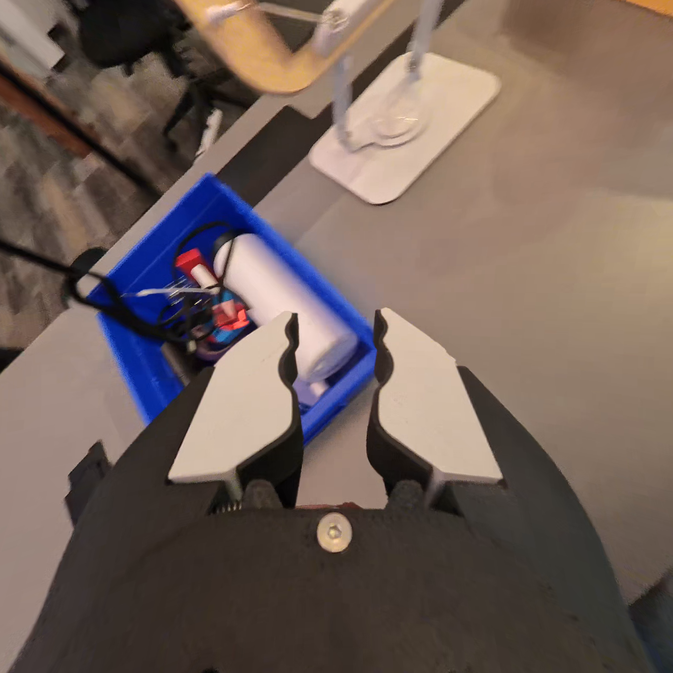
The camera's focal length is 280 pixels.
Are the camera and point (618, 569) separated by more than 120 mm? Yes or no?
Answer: yes
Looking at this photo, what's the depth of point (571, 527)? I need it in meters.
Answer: around 0.053 m
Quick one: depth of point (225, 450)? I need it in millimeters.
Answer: around 67 mm
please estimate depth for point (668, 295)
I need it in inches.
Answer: around 10.0 in
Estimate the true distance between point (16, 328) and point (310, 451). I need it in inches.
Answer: around 94.4 in
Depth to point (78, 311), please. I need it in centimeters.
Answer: around 50.9 cm
